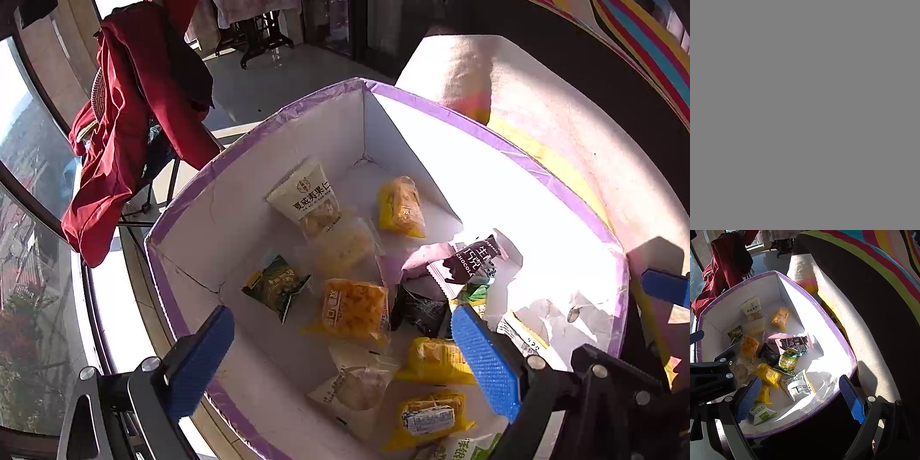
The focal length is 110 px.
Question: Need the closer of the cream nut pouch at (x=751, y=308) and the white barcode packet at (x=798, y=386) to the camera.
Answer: Should be the white barcode packet.

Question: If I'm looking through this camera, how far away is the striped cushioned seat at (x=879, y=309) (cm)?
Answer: It's about 6.8 cm away.

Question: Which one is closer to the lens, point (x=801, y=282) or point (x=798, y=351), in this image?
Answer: Point (x=801, y=282) is closer to the camera.

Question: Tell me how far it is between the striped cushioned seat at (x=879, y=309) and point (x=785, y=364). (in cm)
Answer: ~22.1 cm

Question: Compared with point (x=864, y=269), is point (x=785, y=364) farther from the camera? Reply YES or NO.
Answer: YES.

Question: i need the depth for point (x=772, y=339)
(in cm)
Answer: Depth: 26.9 cm.

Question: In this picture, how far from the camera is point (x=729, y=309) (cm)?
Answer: The depth is 25.4 cm.

